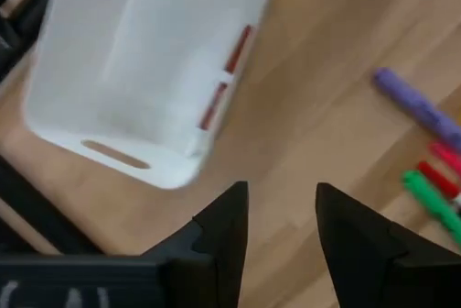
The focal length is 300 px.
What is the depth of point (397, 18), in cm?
27.3
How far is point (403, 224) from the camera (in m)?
0.299
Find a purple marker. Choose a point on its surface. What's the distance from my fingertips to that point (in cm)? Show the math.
Where the fingertips would meet: pixel (287, 198), depth ≈ 11.0 cm
Purple marker: pixel (460, 139), depth ≈ 27.1 cm
Ahead = object depth − fingertip depth = 27.1 − 11.0 = 16.1 cm
Right of the fingertips ≈ 17.6 cm
Down from the fingertips ≈ -2.5 cm
Straight-line distance = √(ahead² + right² + down²) = √(16.1² + 17.6² + (-2.5)²) = 24.0 cm
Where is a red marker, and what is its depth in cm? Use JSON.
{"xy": [444, 184], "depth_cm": 28.7}
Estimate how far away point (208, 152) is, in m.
0.300
